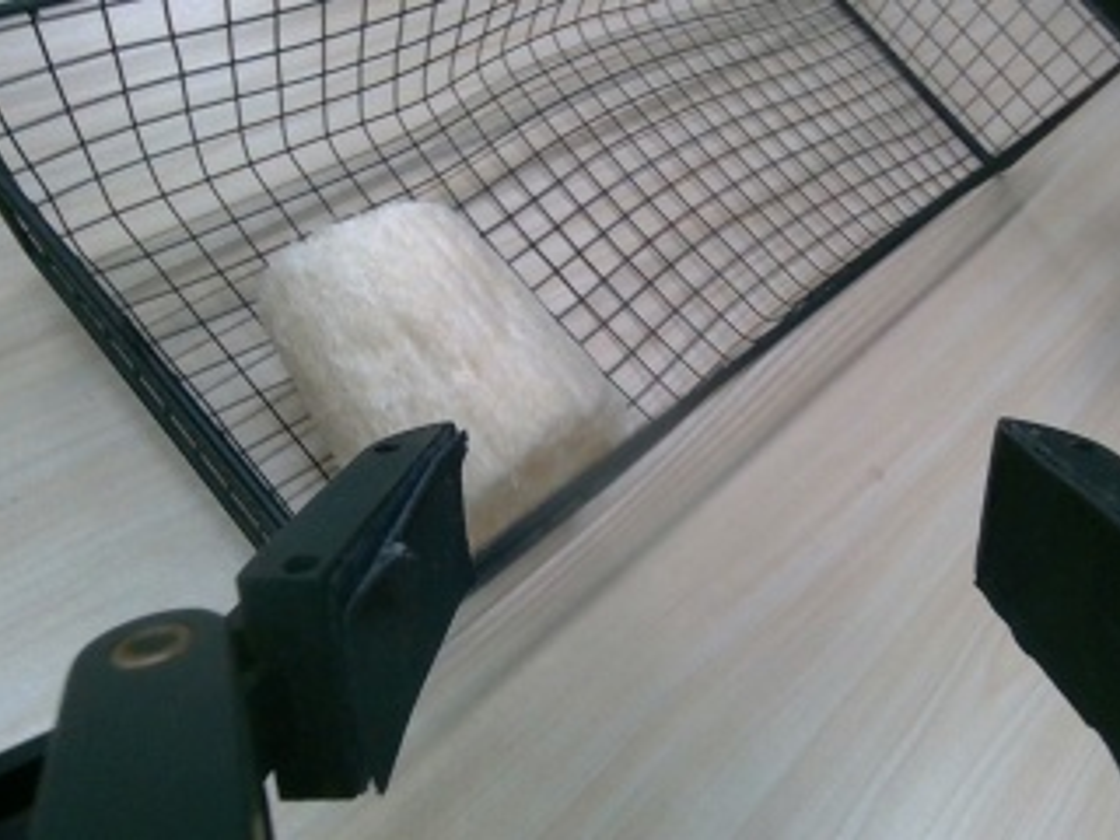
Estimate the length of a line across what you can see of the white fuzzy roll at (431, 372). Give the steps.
True size ≈ 8.2 cm
Endpoints: (314, 236), (540, 499)
Size in the image = sqrt((540 - 314)^2 + (499 - 236)^2) = 347 px
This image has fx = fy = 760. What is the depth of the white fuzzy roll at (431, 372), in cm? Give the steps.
Depth = focal length * true size / size in the image = 760 * 8.2 / 347 = 18.0 cm
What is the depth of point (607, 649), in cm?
21.5
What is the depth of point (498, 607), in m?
0.209
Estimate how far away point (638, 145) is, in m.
0.300
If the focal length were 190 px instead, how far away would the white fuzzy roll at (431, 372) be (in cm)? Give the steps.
Depth = focal length * true size / size in the image = 190 * 8.2 / 347 = 4.5 cm
